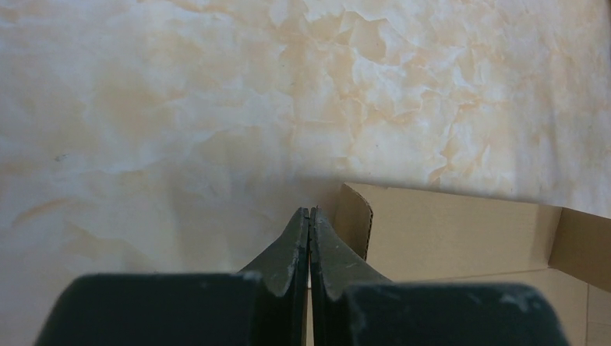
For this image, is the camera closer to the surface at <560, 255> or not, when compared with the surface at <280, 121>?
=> No
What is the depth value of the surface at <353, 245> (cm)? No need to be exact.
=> 17
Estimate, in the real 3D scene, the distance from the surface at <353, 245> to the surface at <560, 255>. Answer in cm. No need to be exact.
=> 24
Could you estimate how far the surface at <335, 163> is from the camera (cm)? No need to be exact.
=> 19
